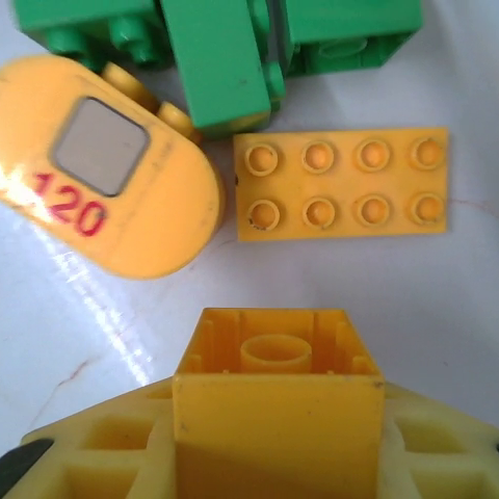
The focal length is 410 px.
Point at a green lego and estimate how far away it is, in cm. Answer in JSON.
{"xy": [93, 31], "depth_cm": 9.9}
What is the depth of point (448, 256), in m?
0.135
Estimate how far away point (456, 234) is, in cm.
13.4
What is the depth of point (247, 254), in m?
0.133
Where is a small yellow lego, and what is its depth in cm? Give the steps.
Location: (365, 182)
Edges: (236, 187), (446, 181)
Size in pixels = sqrt((446 - 236)**2 + (187 - 181)**2) = 210 px
True size ~ 6.4 cm
Distance = focal length * true size / size in pixels = 410 * 6.4 / 210 = 12.5 cm
